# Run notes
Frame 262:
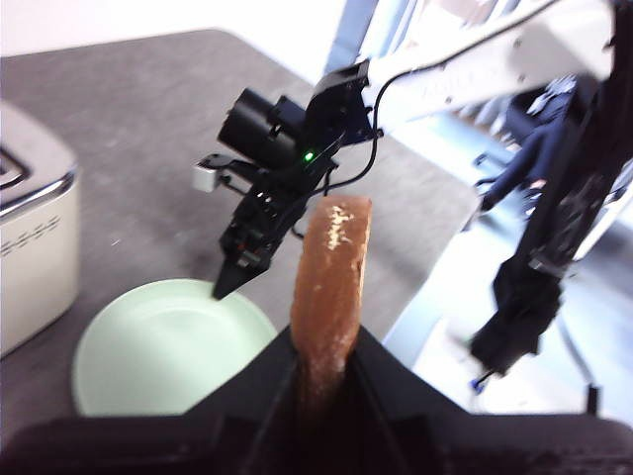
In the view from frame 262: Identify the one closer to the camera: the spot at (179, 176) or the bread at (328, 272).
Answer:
The bread at (328, 272).
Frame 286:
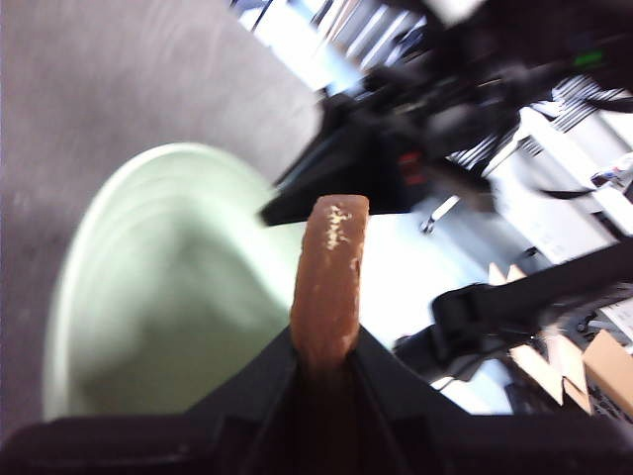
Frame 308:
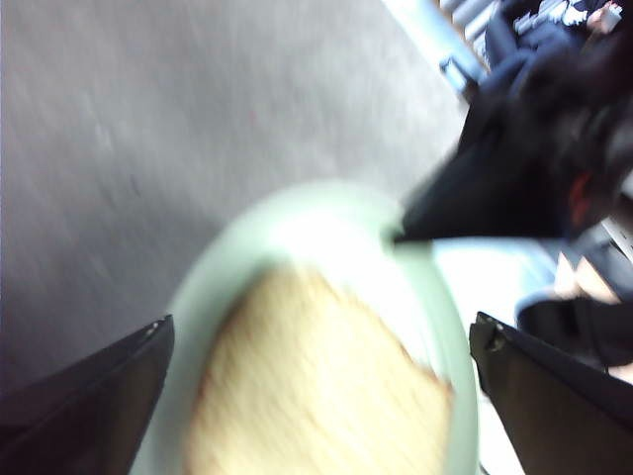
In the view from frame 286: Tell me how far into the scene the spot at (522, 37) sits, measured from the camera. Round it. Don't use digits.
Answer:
Twenty-five centimetres.
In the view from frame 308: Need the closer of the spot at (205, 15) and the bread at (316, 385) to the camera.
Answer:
The bread at (316, 385).
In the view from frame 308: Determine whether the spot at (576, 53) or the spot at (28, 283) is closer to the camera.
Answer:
The spot at (576, 53).
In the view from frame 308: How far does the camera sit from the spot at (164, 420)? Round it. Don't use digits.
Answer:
Sixteen centimetres.
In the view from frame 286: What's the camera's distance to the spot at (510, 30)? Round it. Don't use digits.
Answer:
Twenty-five centimetres.
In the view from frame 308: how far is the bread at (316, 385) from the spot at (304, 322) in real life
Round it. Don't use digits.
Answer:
Two centimetres.
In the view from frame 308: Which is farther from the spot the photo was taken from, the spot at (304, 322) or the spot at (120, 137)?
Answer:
The spot at (120, 137).
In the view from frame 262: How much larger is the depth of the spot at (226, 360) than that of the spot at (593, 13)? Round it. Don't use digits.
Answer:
Twelve centimetres.
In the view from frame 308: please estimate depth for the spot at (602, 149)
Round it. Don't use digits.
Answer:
Seventeen centimetres.
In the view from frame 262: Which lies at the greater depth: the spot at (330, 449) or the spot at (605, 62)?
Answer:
The spot at (605, 62).
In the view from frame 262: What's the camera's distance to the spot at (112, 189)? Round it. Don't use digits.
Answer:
Sixty-two centimetres.
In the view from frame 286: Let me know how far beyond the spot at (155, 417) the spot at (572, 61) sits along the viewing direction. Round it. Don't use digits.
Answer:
Twenty centimetres.
